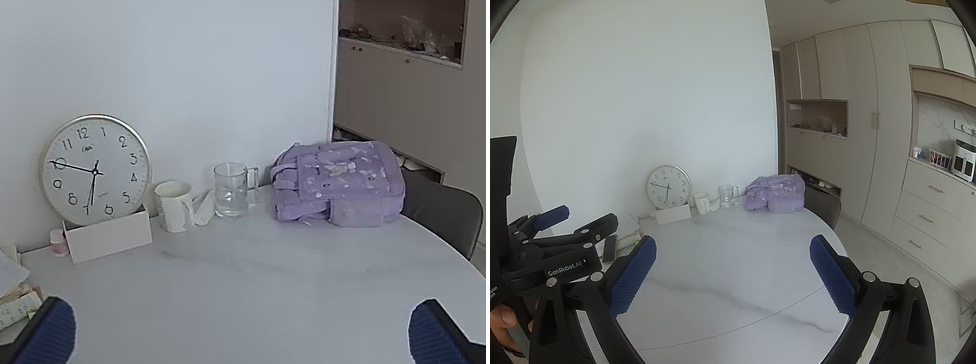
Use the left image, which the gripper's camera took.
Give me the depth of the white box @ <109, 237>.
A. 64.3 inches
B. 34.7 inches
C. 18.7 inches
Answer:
B
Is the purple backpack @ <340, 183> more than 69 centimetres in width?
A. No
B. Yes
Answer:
A
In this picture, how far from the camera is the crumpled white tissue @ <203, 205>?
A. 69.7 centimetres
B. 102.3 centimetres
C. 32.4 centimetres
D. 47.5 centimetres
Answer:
B
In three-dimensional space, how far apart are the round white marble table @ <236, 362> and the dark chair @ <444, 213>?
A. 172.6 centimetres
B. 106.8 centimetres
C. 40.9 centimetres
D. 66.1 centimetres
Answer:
D
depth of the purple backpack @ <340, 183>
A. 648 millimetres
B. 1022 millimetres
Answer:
B
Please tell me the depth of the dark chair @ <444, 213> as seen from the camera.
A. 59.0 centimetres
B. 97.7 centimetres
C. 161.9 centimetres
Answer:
B
